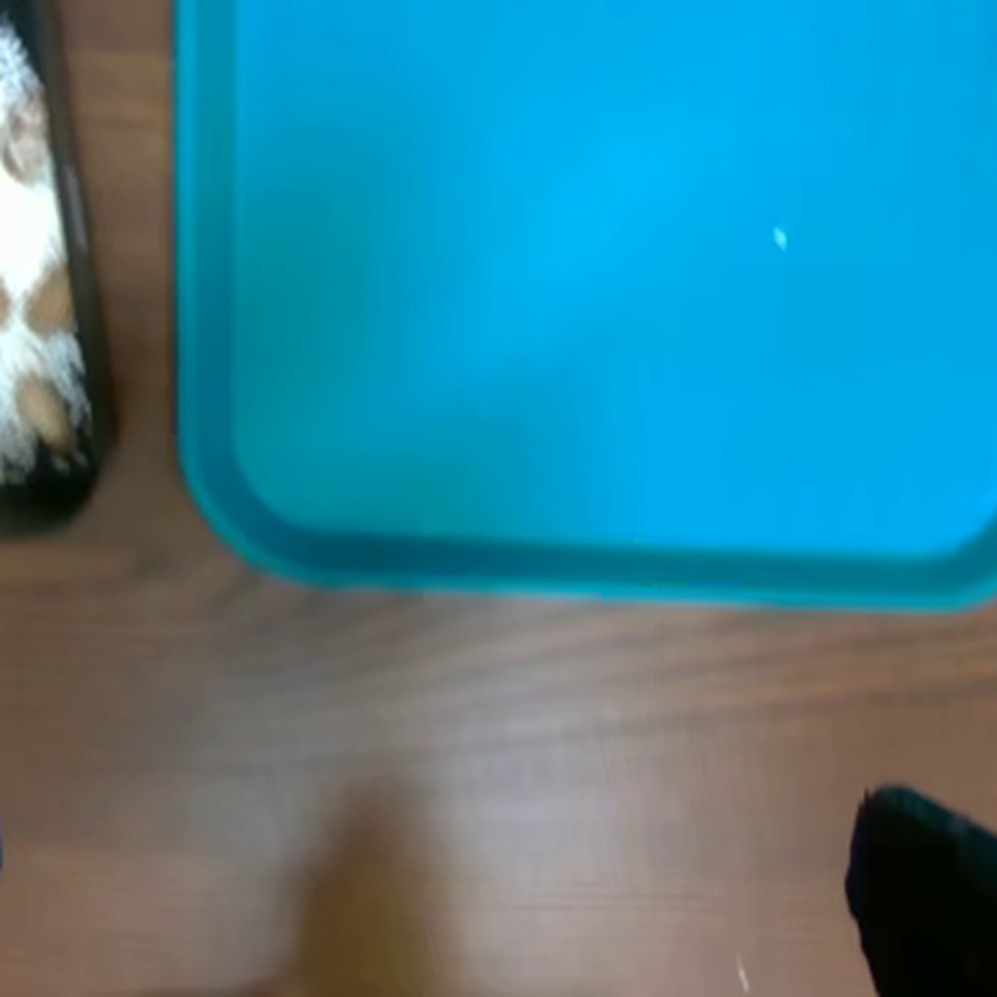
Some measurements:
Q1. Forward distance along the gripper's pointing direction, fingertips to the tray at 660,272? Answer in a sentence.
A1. That'd be 22.4 cm.

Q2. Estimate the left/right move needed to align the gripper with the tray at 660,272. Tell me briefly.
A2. About 7.6 cm right, I think.

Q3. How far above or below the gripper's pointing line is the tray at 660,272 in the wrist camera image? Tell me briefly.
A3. Approximately 1.0 cm up.

